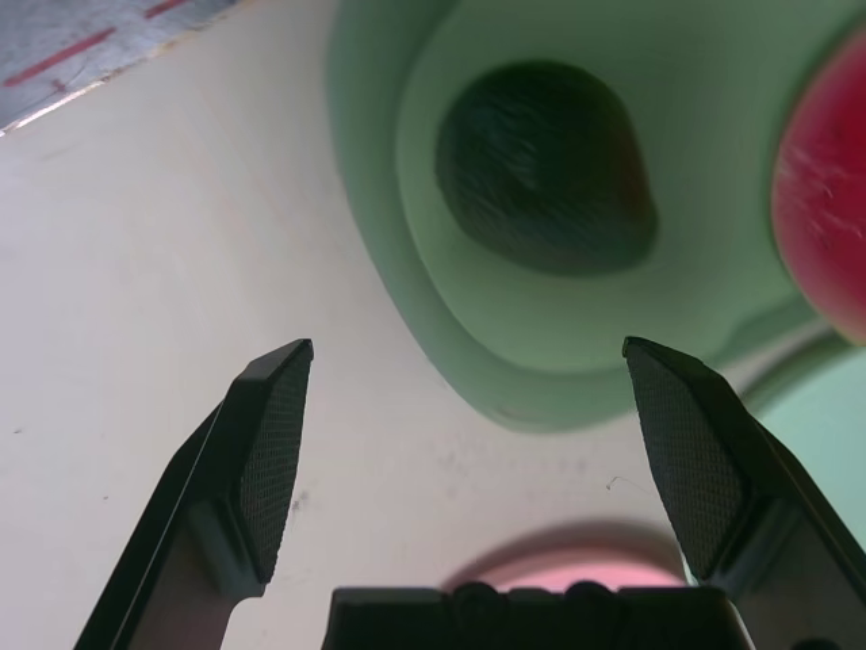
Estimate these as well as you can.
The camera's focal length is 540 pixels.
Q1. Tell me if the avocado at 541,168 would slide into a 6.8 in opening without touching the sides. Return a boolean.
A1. true

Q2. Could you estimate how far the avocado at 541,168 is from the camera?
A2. approximately 0.197 m

